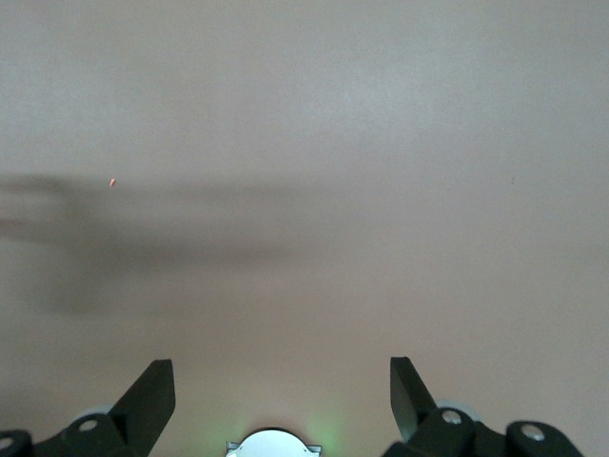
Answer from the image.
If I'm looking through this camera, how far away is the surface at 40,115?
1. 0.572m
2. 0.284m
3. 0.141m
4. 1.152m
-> 1
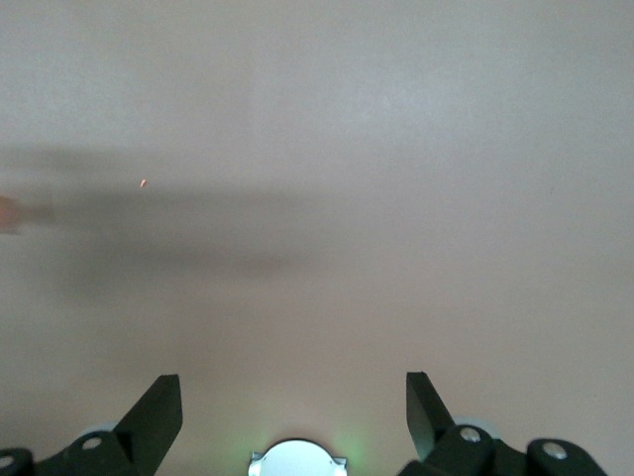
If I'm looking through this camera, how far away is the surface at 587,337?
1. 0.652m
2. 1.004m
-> 1
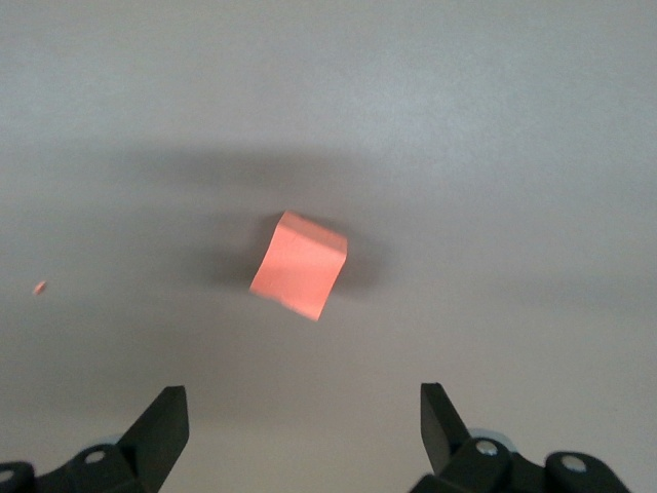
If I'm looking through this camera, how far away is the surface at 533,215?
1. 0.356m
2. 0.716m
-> 1
